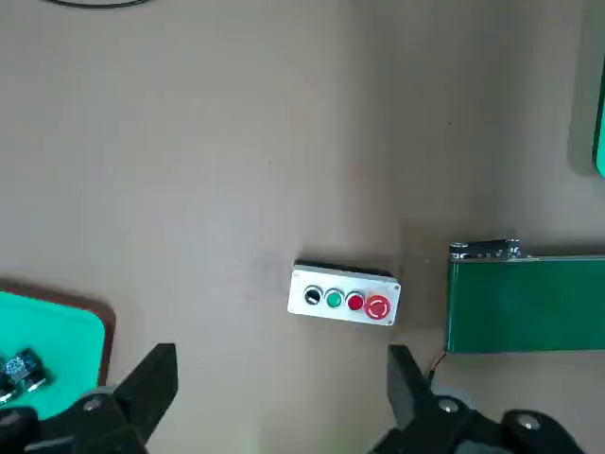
Check whether the width of the red button at (379, 306) is under 3 inches. True or false?
=> True
